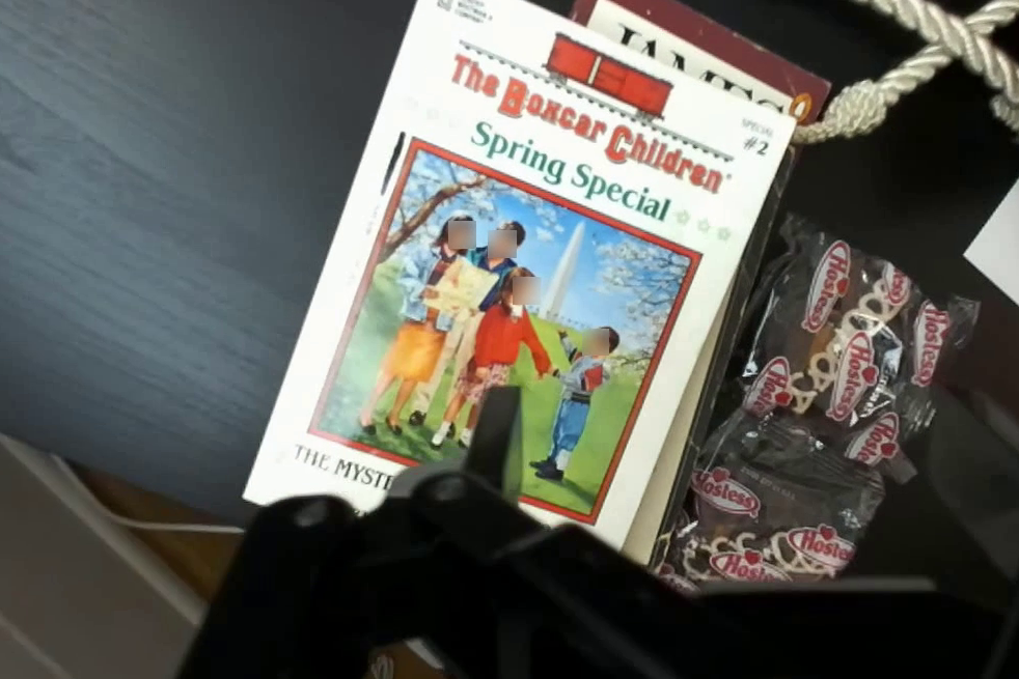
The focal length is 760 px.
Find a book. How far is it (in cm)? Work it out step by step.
Location: (559, 145)
Endpoints: (337, 229), (698, 356)
Span in pixels = √((698 - 337)² + (356 - 229)²) = 383 px
True span ≈ 13.8 cm
Depth = focal length · true span / span in pixels = 760 · 13.8 / 383 = 27.4 cm
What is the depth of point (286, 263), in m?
0.288
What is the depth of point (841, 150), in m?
0.325
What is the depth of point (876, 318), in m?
0.315
